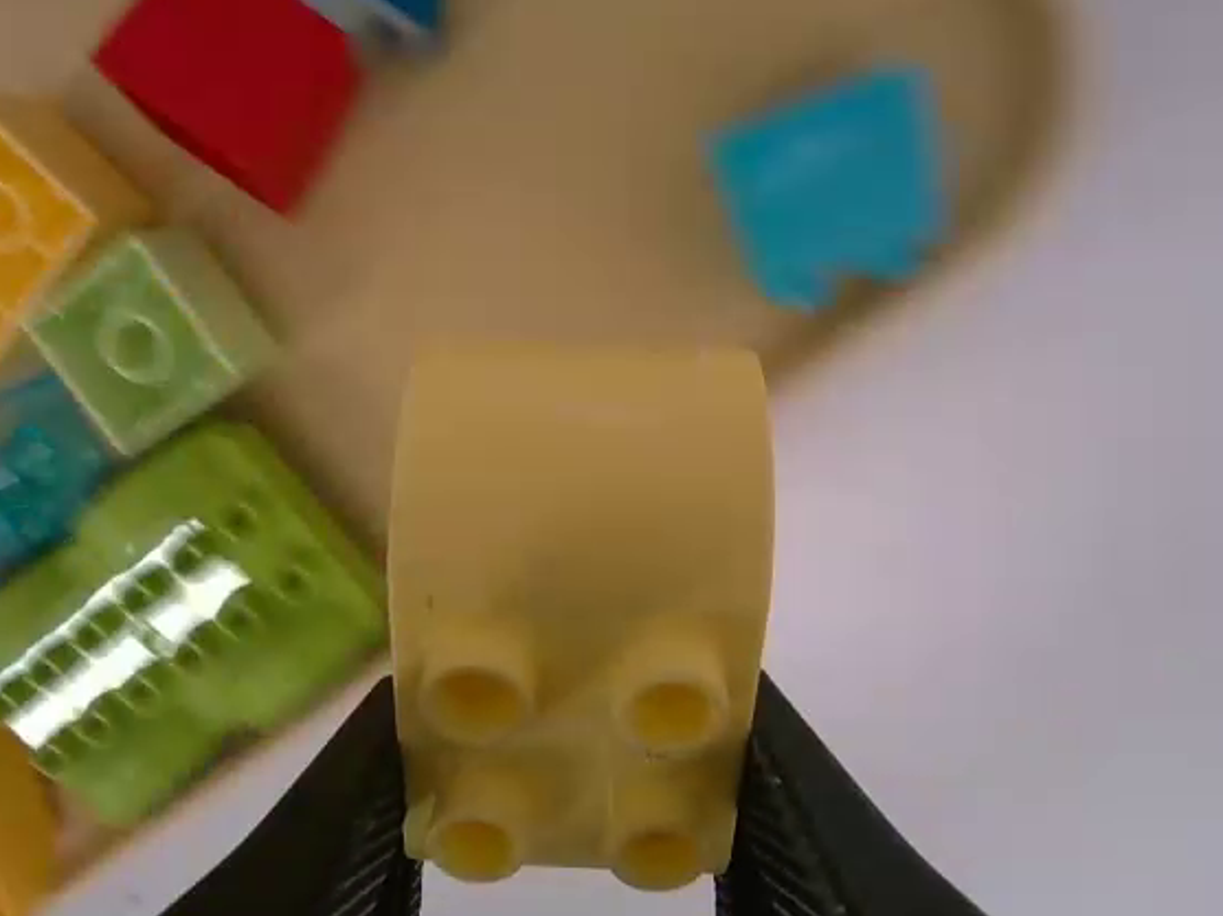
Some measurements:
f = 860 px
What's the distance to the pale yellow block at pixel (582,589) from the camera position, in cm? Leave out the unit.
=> 7.6
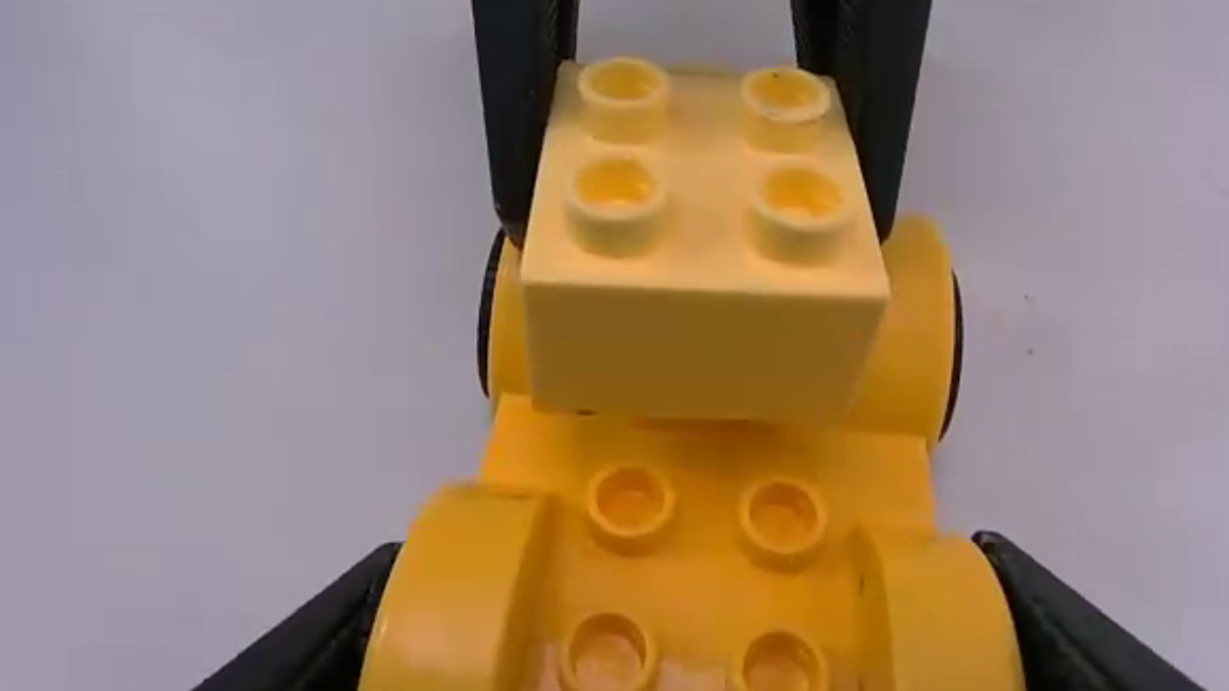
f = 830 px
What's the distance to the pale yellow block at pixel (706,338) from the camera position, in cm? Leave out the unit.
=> 8.0
